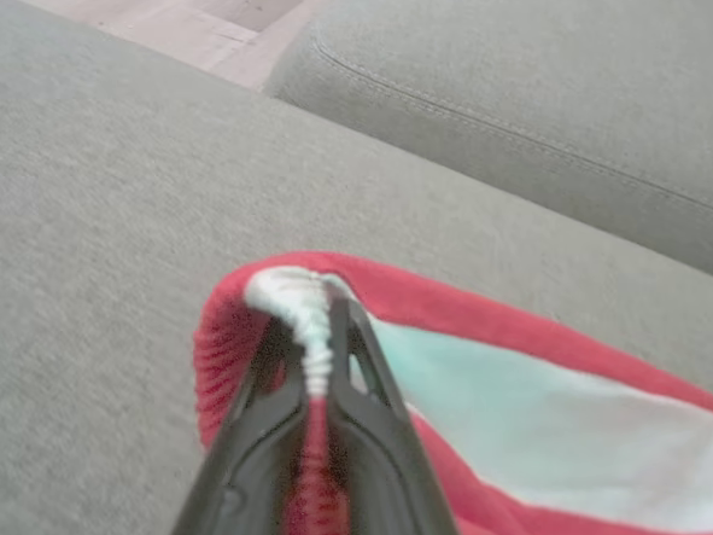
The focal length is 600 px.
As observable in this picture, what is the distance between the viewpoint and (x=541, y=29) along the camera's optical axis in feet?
1.54

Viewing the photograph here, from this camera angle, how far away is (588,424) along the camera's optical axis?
0.577 feet

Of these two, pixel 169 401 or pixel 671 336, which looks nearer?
pixel 169 401

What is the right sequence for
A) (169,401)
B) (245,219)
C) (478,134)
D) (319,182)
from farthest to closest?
1. (478,134)
2. (319,182)
3. (245,219)
4. (169,401)

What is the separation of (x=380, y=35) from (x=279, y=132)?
0.662 feet

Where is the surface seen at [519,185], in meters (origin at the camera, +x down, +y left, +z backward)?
(-0.056, -0.110, -0.418)

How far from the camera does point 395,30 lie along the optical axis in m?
0.45

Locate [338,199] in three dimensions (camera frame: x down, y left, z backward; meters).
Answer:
(-0.028, 0.008, -0.252)

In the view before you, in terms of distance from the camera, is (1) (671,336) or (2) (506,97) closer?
(1) (671,336)

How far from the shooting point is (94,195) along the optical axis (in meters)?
0.22

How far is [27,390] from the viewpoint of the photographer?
157 mm

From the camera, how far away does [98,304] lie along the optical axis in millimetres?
181

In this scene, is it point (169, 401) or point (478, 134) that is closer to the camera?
point (169, 401)

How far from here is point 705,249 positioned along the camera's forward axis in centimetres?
40.4

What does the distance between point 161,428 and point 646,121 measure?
39.2 cm

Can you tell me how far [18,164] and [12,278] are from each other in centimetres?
6.1

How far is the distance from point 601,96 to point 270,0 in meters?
0.99

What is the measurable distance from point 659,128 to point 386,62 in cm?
19.2

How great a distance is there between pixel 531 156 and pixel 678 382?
254mm

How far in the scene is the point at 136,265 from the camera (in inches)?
7.73

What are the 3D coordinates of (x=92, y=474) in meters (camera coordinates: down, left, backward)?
(0.053, 0.067, -0.146)

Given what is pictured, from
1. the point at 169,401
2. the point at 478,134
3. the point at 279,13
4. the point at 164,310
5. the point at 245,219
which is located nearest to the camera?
the point at 169,401

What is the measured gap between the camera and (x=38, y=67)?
0.28m
